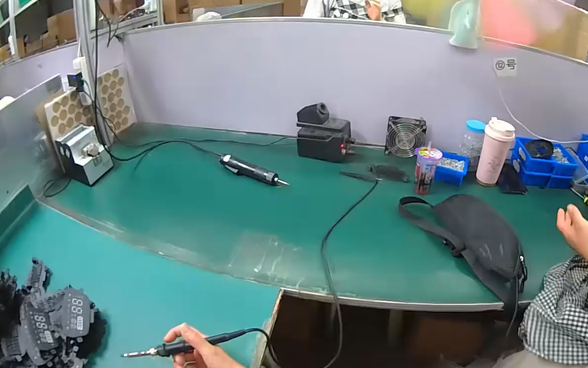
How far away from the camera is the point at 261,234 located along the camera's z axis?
0.69m

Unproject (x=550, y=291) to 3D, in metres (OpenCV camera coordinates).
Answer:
(0.483, 0.232, 0.412)

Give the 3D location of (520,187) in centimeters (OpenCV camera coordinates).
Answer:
(67.7, 2.6, 73.4)

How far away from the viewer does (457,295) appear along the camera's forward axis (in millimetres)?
505

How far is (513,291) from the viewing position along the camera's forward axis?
45.4 centimetres

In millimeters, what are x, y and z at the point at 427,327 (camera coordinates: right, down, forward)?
(391, 465, 814)

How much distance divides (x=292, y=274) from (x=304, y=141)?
1.467 feet

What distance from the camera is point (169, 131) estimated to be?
44.52 inches

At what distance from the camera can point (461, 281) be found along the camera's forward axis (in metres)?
0.53

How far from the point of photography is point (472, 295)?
497 millimetres

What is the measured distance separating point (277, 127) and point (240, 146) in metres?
0.17

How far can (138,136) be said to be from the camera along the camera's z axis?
109.1 centimetres

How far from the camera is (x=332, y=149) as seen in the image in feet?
2.94

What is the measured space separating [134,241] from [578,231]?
0.95 metres

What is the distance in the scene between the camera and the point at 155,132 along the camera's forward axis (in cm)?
112.4
